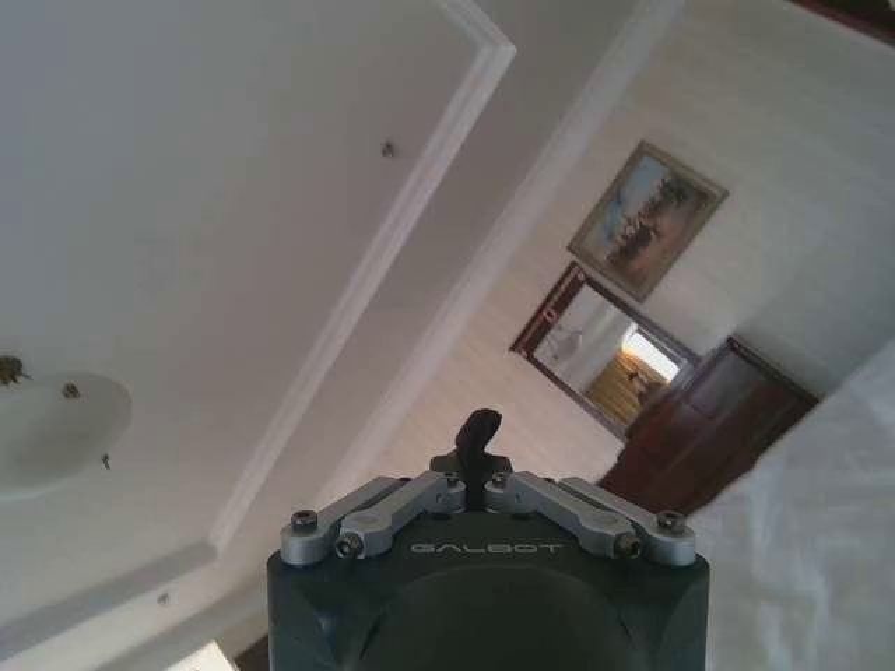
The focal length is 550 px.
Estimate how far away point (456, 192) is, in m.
3.189
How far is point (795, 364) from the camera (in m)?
3.043
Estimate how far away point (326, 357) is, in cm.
340.3
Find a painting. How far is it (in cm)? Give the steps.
Location: (653, 208)
Opposite edges: (606, 275), (685, 166)
Size in pixels = √((685 - 606)² + (275 - 166)²) = 135 px
Actual size ≈ 78.4 cm
Distance = focal length · actual size / size in pixels = 550 · 78.4 / 135 = 319.4 cm
